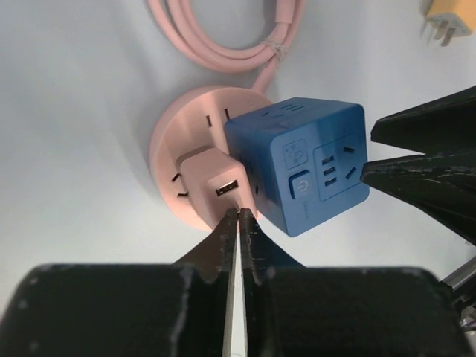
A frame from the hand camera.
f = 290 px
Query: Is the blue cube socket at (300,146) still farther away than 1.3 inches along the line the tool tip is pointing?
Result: nope
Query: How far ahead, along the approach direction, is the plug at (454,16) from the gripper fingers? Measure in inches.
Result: 7.0 inches
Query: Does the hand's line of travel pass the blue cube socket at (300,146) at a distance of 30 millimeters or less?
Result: nope
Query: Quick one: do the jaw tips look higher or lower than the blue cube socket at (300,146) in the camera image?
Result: lower
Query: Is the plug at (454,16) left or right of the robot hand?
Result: right
